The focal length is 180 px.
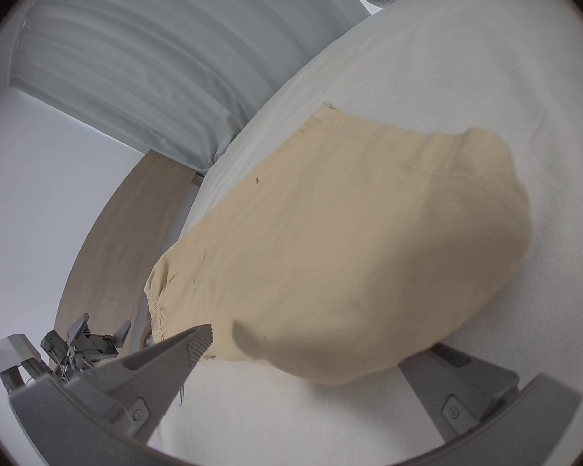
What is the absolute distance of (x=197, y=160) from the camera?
3.775 ft

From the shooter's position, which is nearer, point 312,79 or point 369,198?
point 369,198

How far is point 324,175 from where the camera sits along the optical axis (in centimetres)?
14.1

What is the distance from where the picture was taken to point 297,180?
166mm

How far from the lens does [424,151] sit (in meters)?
0.09

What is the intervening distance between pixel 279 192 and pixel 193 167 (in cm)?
129.1

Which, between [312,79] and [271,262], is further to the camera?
[312,79]

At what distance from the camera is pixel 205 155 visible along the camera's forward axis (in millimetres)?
1125

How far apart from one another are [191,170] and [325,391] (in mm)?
1446

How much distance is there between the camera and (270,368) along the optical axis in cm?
11.4

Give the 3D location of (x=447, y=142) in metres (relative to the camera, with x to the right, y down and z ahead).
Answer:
(0.088, -0.051, 0.074)

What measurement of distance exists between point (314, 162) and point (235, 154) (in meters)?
0.60

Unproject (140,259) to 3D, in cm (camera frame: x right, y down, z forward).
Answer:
(-78.3, 13.1, 75.7)

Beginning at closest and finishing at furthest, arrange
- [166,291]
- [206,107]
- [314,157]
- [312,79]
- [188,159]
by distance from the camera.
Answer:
[314,157]
[166,291]
[312,79]
[206,107]
[188,159]

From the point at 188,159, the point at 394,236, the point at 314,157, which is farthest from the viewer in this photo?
the point at 188,159

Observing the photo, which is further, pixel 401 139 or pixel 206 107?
pixel 206 107

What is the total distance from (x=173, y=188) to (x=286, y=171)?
1.17m

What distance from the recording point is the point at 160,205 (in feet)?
3.10

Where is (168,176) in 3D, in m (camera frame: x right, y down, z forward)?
(-0.833, -0.389, 1.047)

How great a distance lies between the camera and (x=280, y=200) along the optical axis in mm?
167

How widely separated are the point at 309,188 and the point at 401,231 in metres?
0.08

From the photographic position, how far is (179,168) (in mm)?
1121

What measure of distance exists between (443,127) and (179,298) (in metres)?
0.38
